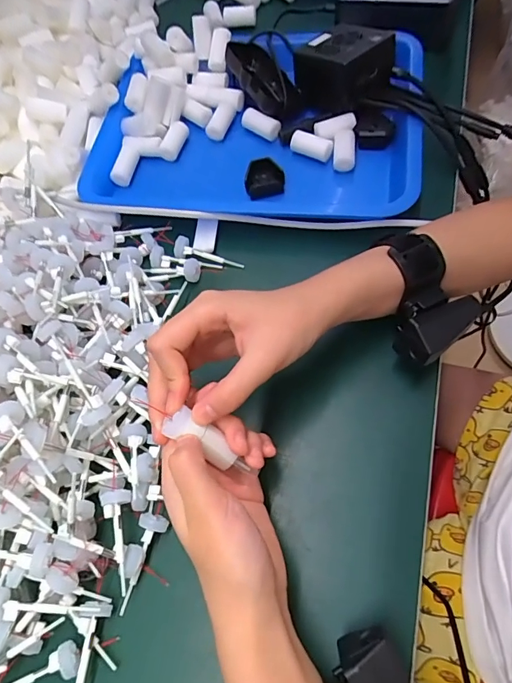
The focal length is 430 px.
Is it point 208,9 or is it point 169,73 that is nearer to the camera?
point 169,73

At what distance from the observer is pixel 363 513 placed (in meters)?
0.303

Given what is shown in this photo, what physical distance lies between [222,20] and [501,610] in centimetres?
76.0

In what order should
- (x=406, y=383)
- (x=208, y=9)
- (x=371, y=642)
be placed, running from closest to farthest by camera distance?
1. (x=371, y=642)
2. (x=406, y=383)
3. (x=208, y=9)

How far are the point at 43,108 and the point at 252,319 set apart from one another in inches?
15.42

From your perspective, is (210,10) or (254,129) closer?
(254,129)

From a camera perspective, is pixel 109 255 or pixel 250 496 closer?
pixel 250 496

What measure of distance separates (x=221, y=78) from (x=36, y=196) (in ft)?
0.832

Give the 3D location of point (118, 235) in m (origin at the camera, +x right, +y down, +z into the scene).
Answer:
(-0.130, -0.100, 0.415)

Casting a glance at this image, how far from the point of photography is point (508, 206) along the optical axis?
14.04 inches

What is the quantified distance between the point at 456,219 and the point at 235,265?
0.191m

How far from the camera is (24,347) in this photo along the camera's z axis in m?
0.320

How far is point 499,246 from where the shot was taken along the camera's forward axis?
337 millimetres

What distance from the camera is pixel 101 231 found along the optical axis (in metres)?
0.408

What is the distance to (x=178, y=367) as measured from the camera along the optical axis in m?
0.249

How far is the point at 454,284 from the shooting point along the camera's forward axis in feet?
1.108

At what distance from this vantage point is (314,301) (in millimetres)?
281

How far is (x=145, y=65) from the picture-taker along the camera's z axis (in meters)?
0.506

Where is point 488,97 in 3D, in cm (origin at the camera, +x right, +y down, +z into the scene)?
(76.2, -79.8, 145.6)

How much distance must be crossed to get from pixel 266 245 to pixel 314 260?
4.9 centimetres

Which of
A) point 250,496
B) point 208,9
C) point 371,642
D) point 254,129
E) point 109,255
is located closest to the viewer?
point 371,642

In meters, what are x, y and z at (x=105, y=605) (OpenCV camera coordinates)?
(-0.100, 0.176, 0.281)

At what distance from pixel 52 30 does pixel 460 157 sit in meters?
0.510
